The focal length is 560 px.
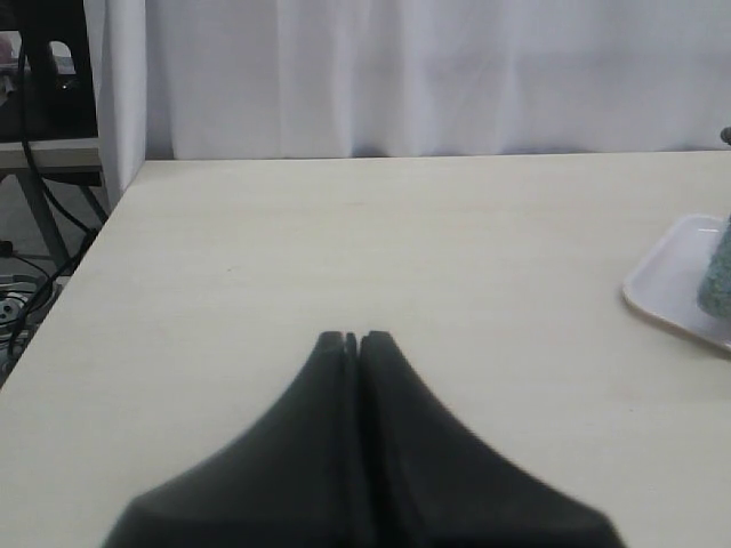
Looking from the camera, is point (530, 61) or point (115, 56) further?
point (530, 61)

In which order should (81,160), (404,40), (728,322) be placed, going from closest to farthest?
(728,322)
(404,40)
(81,160)

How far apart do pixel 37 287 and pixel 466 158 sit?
3.430 feet

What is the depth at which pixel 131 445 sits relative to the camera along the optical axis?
13.50 inches

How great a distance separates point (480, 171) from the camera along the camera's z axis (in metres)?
0.670

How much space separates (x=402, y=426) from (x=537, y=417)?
1.029 ft

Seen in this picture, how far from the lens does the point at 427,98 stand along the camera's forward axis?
66.9 cm

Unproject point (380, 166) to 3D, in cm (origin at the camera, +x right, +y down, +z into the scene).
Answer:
(2.1, -10.0, 68.1)

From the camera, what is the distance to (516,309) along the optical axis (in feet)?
1.484

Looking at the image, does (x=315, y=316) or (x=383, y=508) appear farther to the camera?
(x=315, y=316)

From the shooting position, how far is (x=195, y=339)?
42.1 centimetres

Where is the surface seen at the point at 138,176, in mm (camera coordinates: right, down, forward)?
(-260, -83, 654)

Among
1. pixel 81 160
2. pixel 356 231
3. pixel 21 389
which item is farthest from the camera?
pixel 81 160

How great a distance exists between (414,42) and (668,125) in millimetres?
341

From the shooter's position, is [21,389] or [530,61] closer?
[21,389]

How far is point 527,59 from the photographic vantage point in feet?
2.143

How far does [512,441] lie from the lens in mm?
347

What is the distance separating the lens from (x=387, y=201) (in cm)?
60.6

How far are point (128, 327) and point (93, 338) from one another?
25 mm

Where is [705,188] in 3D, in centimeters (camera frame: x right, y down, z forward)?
(38.1, -6.6, 63.3)

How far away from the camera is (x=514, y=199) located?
612mm

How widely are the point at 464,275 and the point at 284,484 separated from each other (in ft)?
1.451

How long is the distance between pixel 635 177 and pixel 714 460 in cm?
39.8
